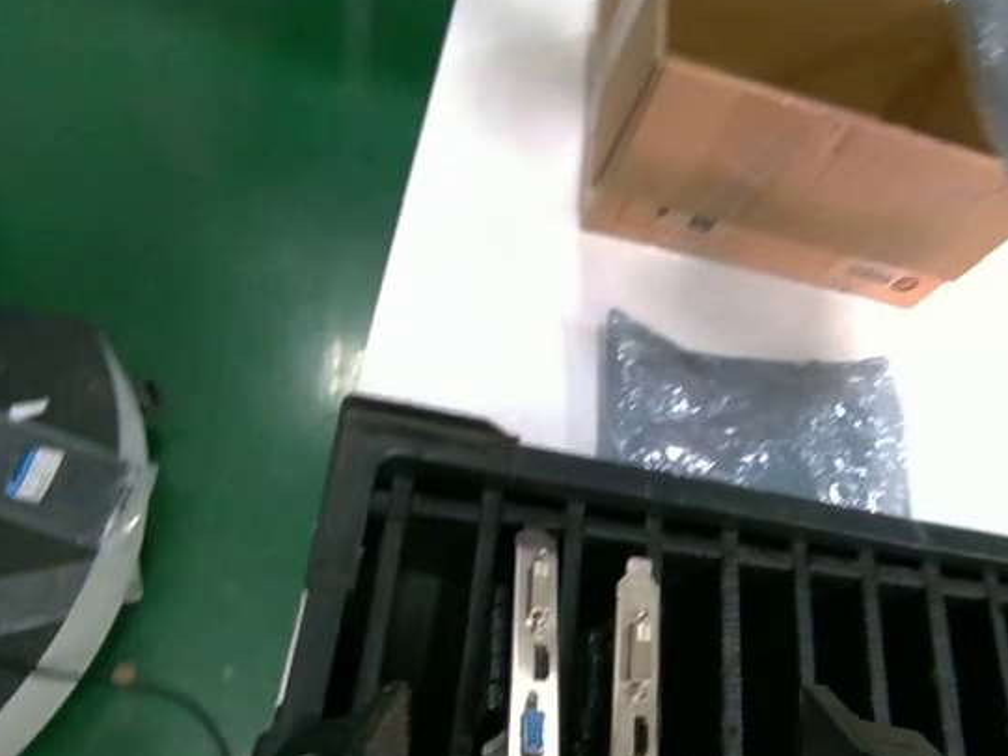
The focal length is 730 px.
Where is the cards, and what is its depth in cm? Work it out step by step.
Position in the image: (632, 701)
Endpoints: (612, 706), (659, 708)
Size in the image = √((659 - 612)² + (708 - 706)²) = 47 px
Physical size ≈ 1.8 cm
Distance from the camera = focal length × physical size / size in the image = 730 × 1.8 / 47 = 28.0 cm
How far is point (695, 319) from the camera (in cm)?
57.2
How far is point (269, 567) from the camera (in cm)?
106.4
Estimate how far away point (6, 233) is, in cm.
113.9
